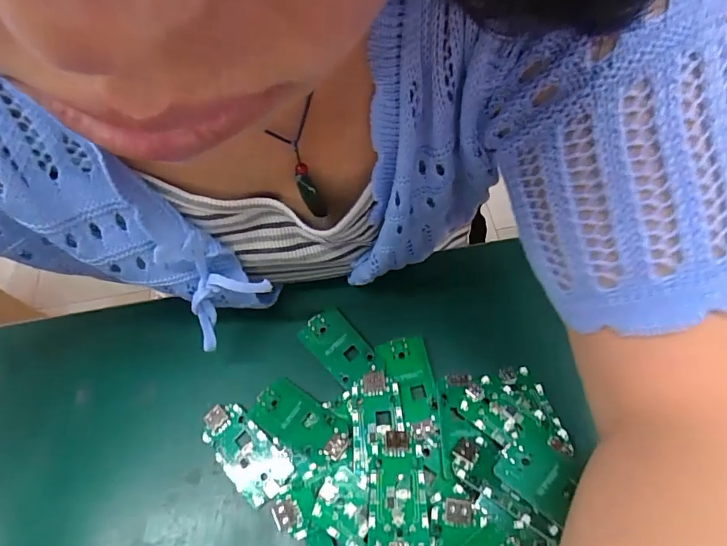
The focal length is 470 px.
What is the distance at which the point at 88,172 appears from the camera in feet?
0.713

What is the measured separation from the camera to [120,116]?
83 millimetres

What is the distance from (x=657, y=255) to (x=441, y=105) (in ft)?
0.319

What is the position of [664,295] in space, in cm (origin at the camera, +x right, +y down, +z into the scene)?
(10.0, 0.8, 15.8)

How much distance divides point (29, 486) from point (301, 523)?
0.178 meters

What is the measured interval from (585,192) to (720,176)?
4.0 cm

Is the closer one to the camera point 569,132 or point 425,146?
point 569,132

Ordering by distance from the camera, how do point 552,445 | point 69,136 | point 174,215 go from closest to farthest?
point 69,136
point 174,215
point 552,445

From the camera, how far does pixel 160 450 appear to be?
0.972 ft

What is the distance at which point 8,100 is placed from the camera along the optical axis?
187 millimetres

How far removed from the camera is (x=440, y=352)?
30.6 cm

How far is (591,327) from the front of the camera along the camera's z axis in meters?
0.181

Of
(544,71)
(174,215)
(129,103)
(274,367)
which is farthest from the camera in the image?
(274,367)

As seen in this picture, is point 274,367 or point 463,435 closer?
point 463,435

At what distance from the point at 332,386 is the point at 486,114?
18.7 cm

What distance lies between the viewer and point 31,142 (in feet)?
0.654

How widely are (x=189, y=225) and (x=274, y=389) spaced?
0.389 ft

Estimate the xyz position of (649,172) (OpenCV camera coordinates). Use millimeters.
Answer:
(92, -32, 151)

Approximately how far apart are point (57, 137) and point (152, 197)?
4.5cm

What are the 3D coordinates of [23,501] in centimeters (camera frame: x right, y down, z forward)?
(-20.8, 14.0, 29.0)

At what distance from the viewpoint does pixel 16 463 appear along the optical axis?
301mm

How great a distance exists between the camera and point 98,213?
0.226 meters

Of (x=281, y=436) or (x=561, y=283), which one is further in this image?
(x=281, y=436)
